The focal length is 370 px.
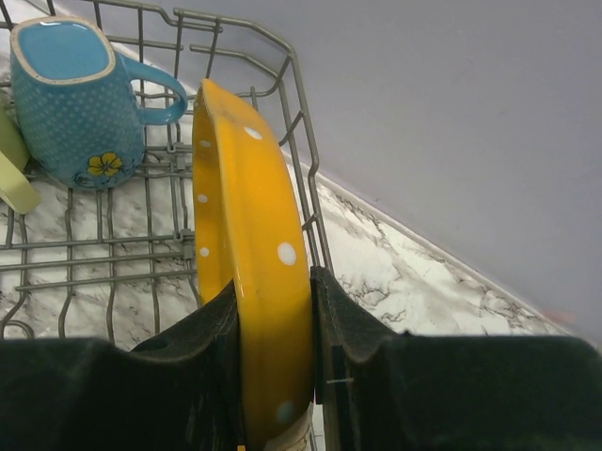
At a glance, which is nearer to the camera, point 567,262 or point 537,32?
point 537,32

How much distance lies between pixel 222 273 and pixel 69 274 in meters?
0.12

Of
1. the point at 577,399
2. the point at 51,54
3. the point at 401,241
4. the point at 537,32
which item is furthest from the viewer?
the point at 401,241

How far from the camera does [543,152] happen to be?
0.30 m

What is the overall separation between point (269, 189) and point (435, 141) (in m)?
0.26

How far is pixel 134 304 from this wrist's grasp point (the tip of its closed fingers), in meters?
0.19

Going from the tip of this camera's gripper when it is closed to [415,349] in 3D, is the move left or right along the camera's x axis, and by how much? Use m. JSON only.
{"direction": "right", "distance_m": 0.016}

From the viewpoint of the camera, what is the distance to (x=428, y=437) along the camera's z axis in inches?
1.12

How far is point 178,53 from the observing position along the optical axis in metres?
0.32

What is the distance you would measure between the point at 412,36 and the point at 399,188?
156 mm

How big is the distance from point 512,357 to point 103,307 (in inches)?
11.92

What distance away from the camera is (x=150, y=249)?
0.30m

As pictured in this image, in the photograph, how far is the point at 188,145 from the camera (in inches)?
13.22

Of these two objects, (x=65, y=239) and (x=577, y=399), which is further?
(x=65, y=239)

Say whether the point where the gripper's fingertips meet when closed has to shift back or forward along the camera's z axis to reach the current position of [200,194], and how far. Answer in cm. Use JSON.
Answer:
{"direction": "forward", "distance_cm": 9.3}

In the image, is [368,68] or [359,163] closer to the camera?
[368,68]

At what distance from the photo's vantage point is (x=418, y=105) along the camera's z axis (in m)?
0.31

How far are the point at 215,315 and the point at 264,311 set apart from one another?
0.53 inches

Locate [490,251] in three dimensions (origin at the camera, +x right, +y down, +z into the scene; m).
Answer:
(0.208, 0.026, 0.409)

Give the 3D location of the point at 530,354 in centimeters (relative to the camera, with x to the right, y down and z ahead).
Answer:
(2.0, 1.1, 3.2)

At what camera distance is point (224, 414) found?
0.08 metres

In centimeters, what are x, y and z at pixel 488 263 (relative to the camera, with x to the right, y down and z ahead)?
(21.4, 4.1, 42.5)

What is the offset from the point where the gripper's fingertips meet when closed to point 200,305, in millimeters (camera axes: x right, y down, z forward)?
(-78, 44, 151)

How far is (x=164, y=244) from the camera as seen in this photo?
12.20 inches

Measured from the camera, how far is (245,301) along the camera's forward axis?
9.9 centimetres

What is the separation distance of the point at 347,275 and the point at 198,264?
16.4 centimetres

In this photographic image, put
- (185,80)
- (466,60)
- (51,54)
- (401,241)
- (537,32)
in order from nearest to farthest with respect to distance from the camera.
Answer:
(51,54) < (537,32) < (466,60) < (185,80) < (401,241)
